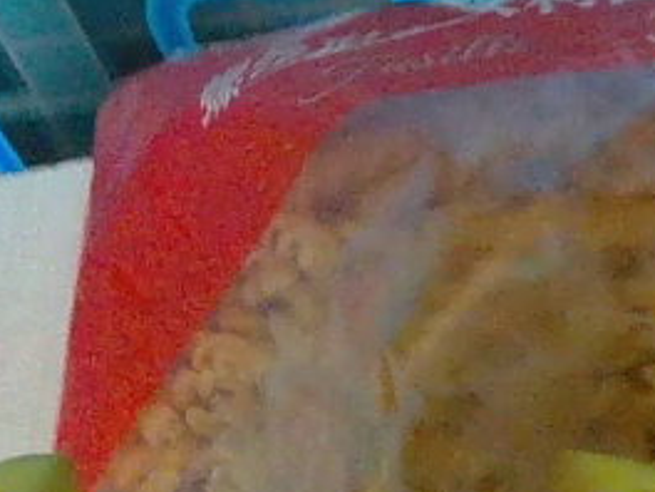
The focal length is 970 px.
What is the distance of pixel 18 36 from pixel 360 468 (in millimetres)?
337

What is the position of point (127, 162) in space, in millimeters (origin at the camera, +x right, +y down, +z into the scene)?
(-36, -15, 173)

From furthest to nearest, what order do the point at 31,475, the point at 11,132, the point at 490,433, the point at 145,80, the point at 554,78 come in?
the point at 11,132 > the point at 145,80 > the point at 554,78 > the point at 490,433 > the point at 31,475

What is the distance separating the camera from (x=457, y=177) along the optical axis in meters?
0.135

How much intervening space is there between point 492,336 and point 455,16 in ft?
0.240

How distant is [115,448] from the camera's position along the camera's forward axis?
0.143m

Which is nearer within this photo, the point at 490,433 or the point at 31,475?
the point at 31,475

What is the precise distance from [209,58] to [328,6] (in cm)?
20.1

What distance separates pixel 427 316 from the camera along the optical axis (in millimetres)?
125

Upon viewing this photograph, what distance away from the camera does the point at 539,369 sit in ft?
0.407

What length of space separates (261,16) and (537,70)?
9.74 inches

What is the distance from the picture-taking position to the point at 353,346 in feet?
0.415

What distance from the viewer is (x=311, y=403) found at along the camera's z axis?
126 mm

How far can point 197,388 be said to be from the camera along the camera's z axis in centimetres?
13.6

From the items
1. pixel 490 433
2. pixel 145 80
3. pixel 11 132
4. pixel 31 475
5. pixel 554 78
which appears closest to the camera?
pixel 31 475

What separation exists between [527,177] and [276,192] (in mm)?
37

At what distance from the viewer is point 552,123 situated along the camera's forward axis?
0.139 m

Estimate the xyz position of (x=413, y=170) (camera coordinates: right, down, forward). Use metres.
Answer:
(0.012, -0.011, 0.138)

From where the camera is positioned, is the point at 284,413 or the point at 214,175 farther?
the point at 214,175

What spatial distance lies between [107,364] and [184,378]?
2.0cm

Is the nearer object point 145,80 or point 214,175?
point 214,175

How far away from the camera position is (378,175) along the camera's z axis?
139 millimetres

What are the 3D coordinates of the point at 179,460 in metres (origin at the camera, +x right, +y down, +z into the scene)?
(-0.020, 0.028, 0.133)
